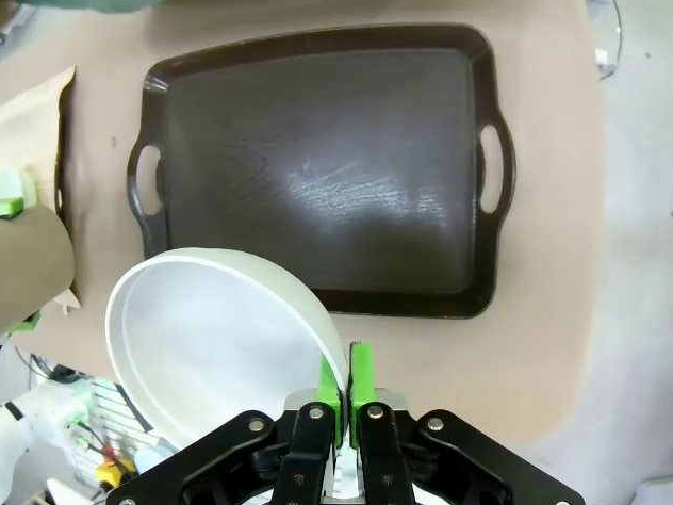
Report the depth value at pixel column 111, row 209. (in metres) 0.462 metres
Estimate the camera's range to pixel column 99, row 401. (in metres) 0.724 metres
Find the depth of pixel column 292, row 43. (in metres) 0.358 metres
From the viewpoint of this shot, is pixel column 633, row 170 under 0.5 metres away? no
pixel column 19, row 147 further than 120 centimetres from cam no
